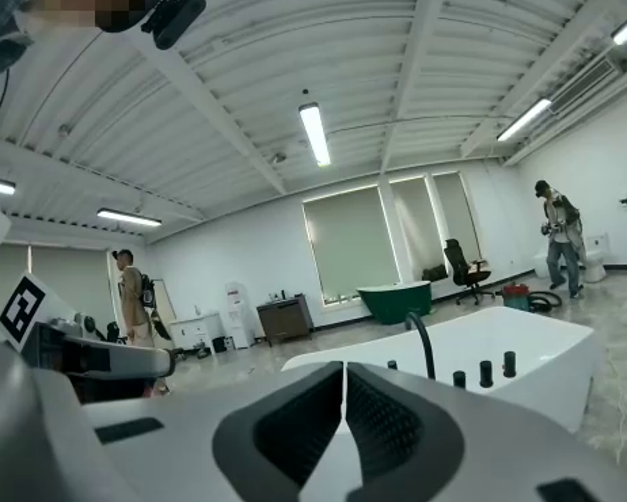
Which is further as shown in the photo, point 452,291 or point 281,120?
point 452,291

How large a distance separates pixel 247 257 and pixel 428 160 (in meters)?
4.643

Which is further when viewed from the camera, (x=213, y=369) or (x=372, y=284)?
(x=372, y=284)

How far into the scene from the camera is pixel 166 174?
3.028 metres

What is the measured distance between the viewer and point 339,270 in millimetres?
4540

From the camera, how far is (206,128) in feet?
7.786

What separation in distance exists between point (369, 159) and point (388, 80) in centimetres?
206.1

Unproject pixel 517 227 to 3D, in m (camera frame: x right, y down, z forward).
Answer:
(4.797, -0.630, 3.463)

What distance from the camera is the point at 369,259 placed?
4.453 meters

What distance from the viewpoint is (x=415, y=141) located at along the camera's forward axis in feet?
11.342

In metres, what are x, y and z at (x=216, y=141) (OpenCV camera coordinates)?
(-1.418, -1.559, 2.683)

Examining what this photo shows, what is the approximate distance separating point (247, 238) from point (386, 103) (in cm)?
389.2

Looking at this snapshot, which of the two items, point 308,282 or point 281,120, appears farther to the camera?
point 308,282

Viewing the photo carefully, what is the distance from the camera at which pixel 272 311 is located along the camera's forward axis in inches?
157.03

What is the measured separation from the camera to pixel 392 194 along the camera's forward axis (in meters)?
4.401

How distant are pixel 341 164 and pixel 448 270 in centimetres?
330.7

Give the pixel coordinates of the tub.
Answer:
(531, 375)

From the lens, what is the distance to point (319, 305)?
442.1 cm
